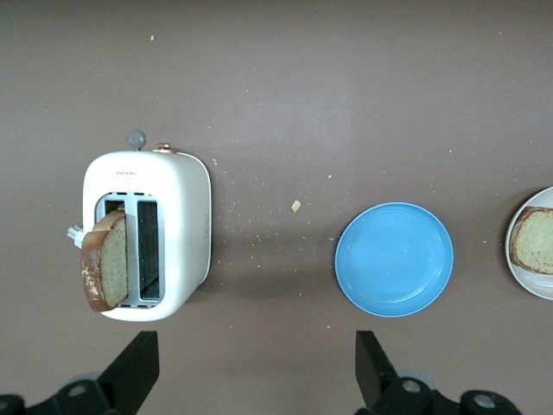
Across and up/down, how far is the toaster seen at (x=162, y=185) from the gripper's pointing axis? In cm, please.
Left: 13.4 centimeters, up: 7.2 centimeters
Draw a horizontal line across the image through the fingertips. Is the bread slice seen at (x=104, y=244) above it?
Yes
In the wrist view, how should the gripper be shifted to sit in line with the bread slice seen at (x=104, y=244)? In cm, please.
Left: 18.2 centimeters, up: 0.8 centimeters
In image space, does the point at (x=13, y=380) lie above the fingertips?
No
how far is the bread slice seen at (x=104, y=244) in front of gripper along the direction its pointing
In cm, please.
20.3 centimeters
